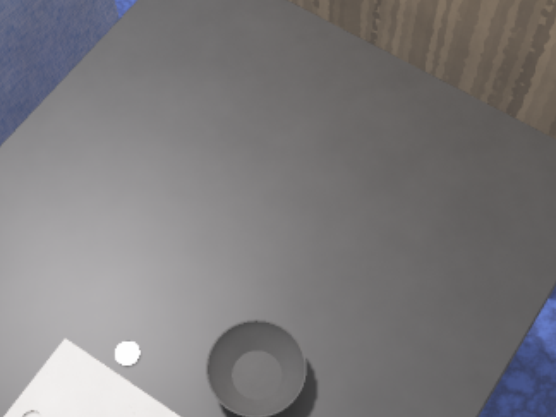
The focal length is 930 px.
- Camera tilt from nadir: 27°
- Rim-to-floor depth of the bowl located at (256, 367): 2 cm
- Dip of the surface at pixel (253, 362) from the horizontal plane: 0°
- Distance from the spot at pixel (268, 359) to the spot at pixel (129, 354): 12 cm
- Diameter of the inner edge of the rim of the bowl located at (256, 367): 8 cm
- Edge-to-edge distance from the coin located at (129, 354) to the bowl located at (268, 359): 7 cm
